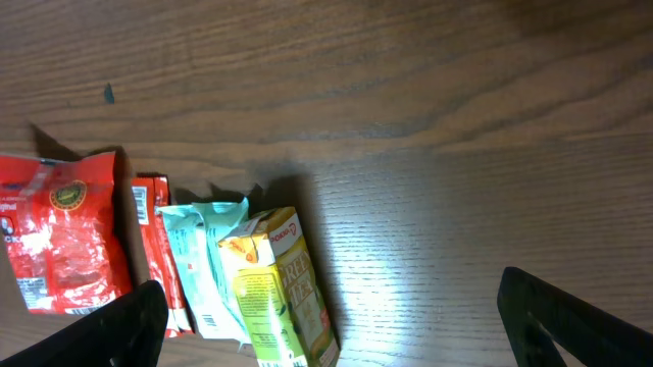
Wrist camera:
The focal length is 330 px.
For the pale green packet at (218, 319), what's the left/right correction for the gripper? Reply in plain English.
Lining my fingers up with the pale green packet at (218, 319) takes a sideways move of 0.086 m left.

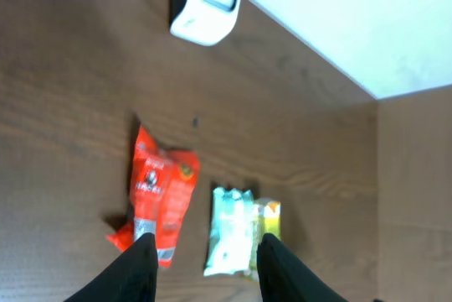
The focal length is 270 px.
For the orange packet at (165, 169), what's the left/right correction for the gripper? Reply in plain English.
Lining my fingers up with the orange packet at (165, 169) takes a sideways move of 0.048 m left.

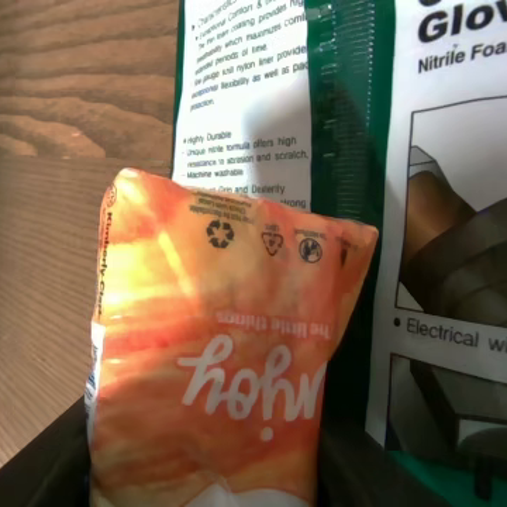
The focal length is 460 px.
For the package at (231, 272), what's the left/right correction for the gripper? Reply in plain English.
Lining my fingers up with the package at (231, 272) takes a sideways move of 0.006 m right.

